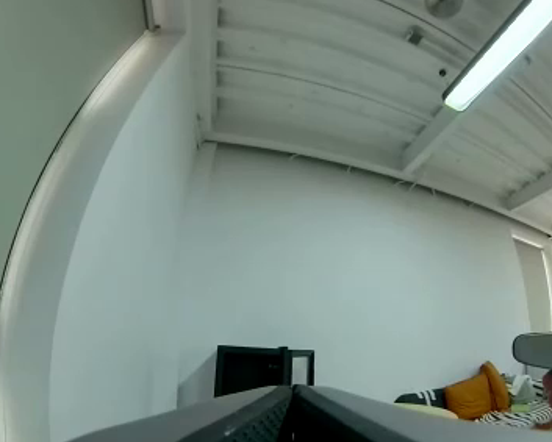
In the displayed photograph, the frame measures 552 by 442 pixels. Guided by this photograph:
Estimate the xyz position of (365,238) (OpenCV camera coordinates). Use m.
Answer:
(0.817, 0.141, 2.082)

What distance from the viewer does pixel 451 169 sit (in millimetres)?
2370

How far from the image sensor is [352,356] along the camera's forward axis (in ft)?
5.210

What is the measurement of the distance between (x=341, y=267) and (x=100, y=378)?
177.9 cm

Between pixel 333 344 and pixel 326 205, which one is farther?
pixel 326 205

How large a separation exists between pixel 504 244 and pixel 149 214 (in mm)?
3972

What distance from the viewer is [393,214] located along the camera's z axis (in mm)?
2258

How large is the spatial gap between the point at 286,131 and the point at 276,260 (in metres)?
1.206

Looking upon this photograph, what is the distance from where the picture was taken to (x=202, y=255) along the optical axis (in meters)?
1.797

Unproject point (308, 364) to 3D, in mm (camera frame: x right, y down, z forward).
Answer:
(225, 1000, 1432)

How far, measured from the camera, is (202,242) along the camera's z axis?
1.843 meters

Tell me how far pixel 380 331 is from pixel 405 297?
1.393 ft

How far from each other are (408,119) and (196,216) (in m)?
2.047

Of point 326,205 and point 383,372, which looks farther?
point 326,205

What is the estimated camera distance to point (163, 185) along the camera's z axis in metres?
1.403

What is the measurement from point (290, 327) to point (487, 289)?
93.72 inches

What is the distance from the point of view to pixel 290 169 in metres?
2.291

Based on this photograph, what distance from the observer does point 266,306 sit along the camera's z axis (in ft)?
5.535

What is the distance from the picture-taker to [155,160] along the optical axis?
1233mm

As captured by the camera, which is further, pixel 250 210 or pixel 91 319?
pixel 250 210

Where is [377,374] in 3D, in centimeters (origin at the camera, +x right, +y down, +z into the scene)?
(83.1, 122.1, 154.2)
